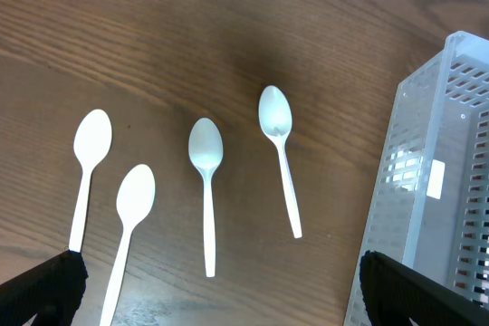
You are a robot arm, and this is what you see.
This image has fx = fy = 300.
Relative to my fingers, the white plastic utensil seen at (206, 145) is on my left.
In the photo, the white basket seen at (437, 220) is found to the right of the gripper.
Only counting the approach direction, the white basket seen at (437, 220) is forward of the fingertip plane by 20.2 cm.
